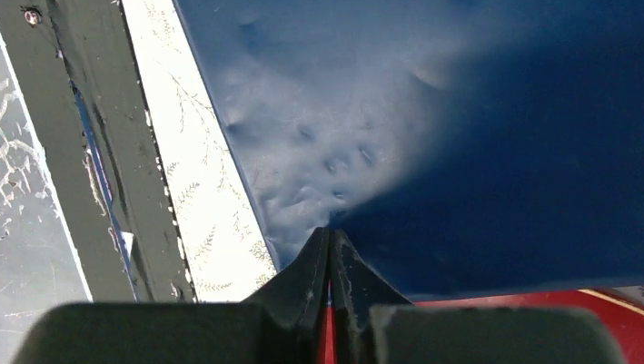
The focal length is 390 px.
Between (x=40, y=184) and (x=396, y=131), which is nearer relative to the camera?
(x=396, y=131)

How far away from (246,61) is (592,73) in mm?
109

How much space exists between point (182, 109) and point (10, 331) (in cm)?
39.1

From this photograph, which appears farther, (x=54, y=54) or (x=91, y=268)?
(x=91, y=268)

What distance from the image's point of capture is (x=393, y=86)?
0.127m

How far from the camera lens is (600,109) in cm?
11.0

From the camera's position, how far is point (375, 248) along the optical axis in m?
0.142

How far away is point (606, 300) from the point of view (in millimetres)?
169

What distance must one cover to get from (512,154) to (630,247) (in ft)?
0.144

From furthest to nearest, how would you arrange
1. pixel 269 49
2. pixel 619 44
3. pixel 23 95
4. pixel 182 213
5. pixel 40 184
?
1. pixel 40 184
2. pixel 23 95
3. pixel 182 213
4. pixel 269 49
5. pixel 619 44

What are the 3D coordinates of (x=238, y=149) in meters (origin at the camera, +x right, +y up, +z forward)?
(-0.032, 0.012, 0.150)

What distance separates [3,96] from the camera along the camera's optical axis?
311mm

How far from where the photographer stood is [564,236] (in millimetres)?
119

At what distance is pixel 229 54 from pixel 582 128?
0.384 ft

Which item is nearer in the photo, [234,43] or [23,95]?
[234,43]

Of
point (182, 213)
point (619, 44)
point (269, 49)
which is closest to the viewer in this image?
point (619, 44)

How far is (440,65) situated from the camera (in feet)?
0.396

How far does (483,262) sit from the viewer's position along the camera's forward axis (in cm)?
13.0

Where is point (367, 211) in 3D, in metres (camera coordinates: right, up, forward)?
(0.016, -0.011, 0.140)

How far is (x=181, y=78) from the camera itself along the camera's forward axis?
0.235 m

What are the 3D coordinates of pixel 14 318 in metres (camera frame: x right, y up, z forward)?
(-0.330, -0.146, 0.424)

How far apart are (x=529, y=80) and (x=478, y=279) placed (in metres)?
0.066

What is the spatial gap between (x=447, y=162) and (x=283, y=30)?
0.230 feet
